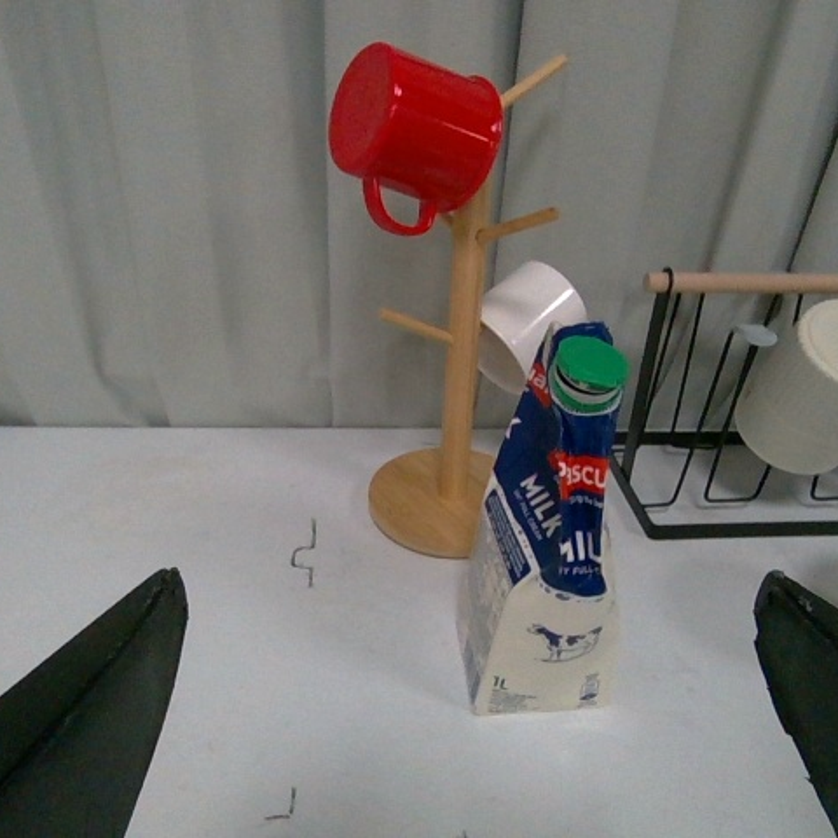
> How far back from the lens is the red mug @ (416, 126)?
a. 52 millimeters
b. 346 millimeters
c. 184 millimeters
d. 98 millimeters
b. 346 millimeters
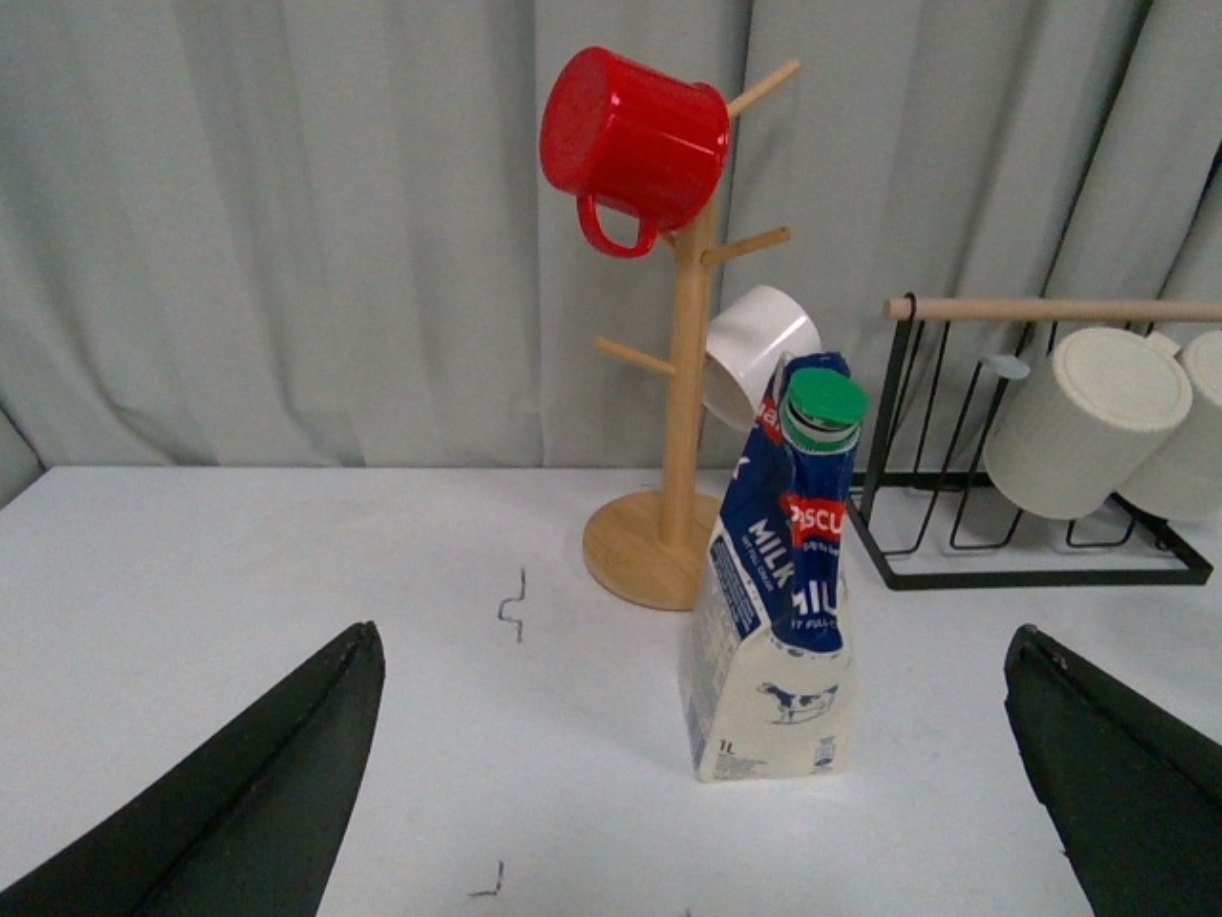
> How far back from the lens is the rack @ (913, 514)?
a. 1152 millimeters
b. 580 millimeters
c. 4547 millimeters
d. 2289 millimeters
b. 580 millimeters
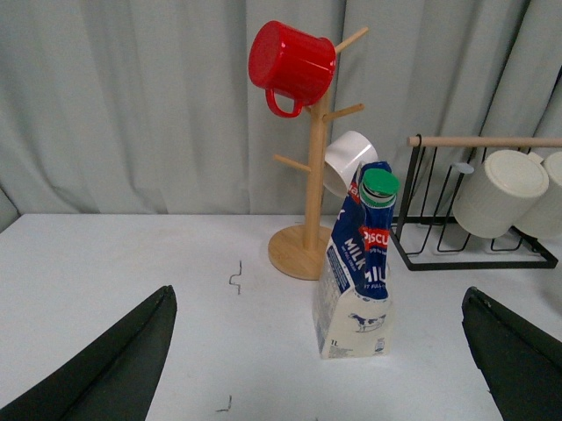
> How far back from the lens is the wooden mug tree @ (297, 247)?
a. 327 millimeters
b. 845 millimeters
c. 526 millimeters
c. 526 millimeters
